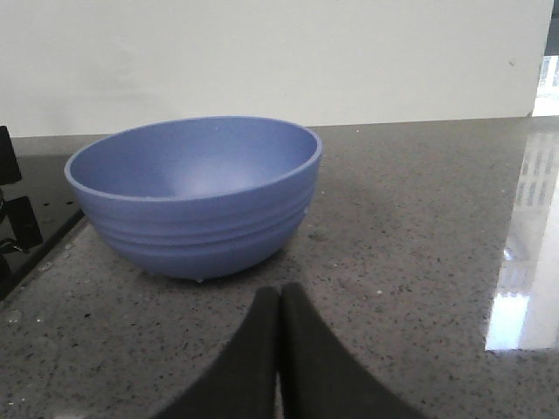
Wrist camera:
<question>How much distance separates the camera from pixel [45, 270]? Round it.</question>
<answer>I'd estimate 28 centimeters.</answer>
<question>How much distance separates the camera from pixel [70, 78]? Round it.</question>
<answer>I'd estimate 54 centimeters.</answer>
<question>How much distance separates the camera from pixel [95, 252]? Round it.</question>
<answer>I'd estimate 30 centimeters.</answer>
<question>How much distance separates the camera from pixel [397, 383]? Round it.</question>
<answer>I'd estimate 19 centimeters.</answer>
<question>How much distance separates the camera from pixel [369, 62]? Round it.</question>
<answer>I'd estimate 54 centimeters.</answer>
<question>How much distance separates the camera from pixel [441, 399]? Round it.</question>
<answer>I'd estimate 18 centimeters.</answer>
